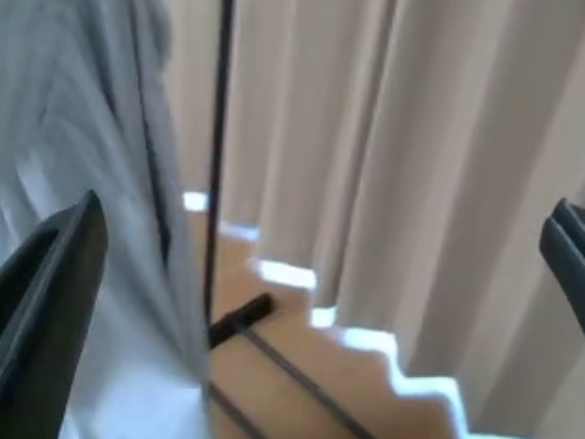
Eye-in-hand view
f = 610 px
camera-nearest of pixel (494, 105) and pixel (380, 279) = Pixel (494, 105).
straight-line distance pixel (380, 279) to pixel (369, 303) = 70mm.
measured depth of pixel (400, 292) = 1176mm.
viewer distance to pixel (432, 417) = 1125mm.
point-to-point distance pixel (486, 396)–pixel (427, 215) = 355mm.
pixel (427, 215) depth = 1054mm.
